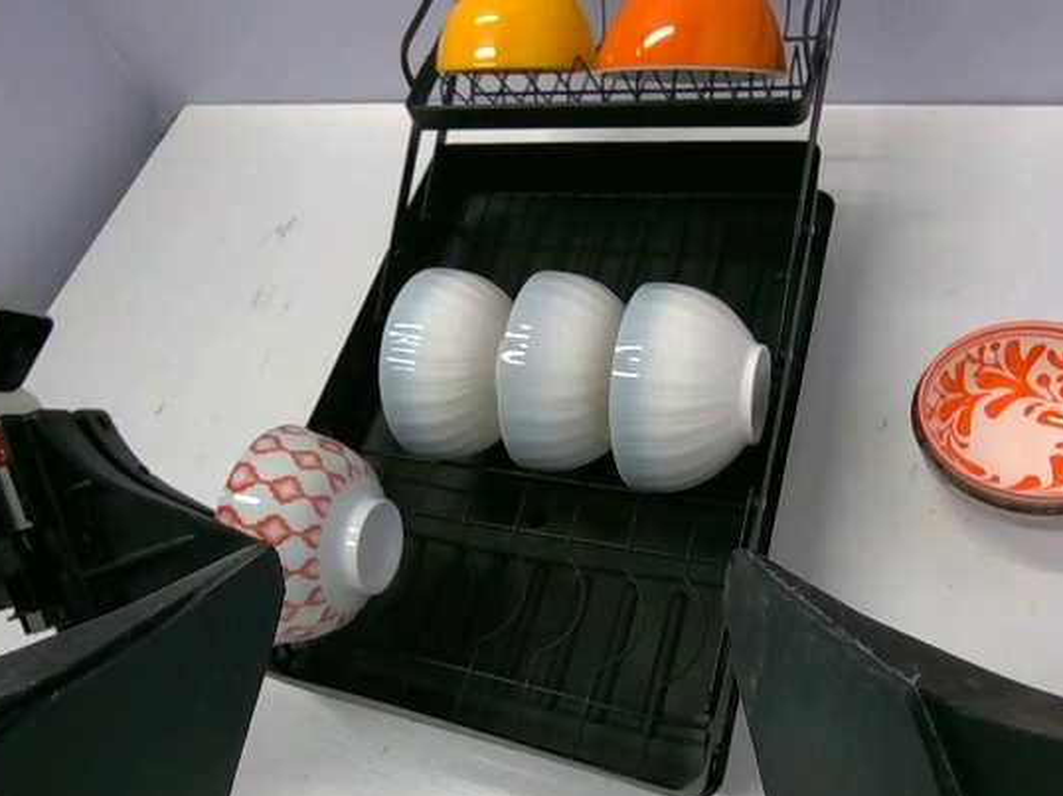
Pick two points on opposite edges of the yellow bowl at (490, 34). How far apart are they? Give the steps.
Physical size: about 9.8 cm
Edge pixels: (443, 36), (591, 36)
Size in pixels = 591 - 443 = 148 px
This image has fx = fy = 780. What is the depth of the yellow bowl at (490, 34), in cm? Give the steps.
Depth = focal length * physical size / size in pixels = 780 * 9.8 / 148 = 51.6 cm
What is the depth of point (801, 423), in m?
0.52
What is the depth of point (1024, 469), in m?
0.44
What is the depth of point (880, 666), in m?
0.09
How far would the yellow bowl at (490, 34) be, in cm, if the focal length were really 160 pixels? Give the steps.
Depth = focal length * physical size / size in pixels = 160 * 9.8 / 148 = 10.6 cm
